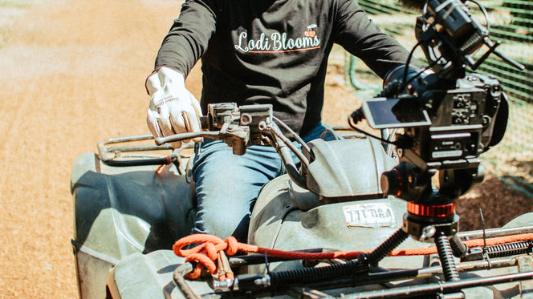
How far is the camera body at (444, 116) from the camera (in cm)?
144.4
